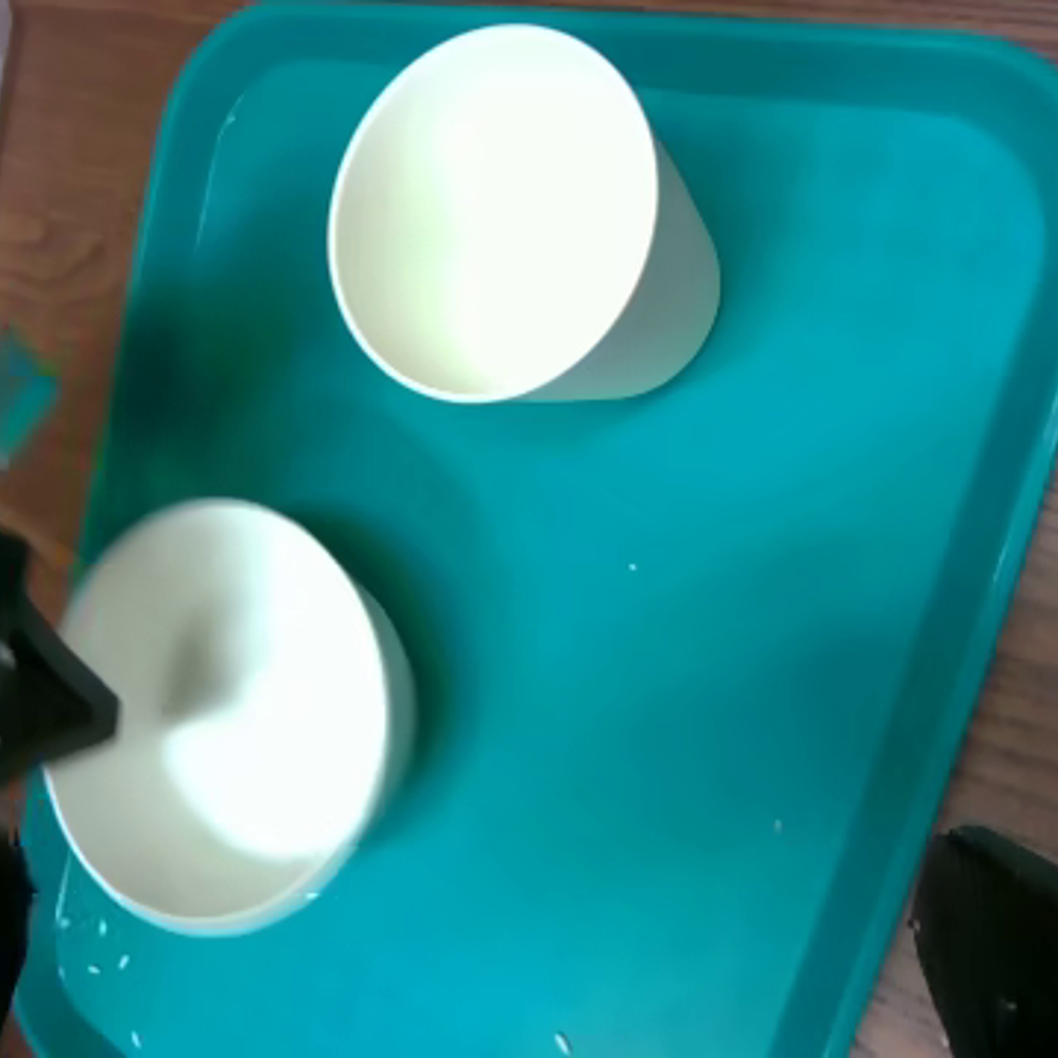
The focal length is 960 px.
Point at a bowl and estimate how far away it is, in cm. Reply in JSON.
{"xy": [230, 747], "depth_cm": 31.5}
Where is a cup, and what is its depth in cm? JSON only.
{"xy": [498, 216], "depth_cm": 19.6}
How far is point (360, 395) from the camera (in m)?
0.32
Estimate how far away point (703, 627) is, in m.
0.26
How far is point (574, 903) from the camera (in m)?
0.28
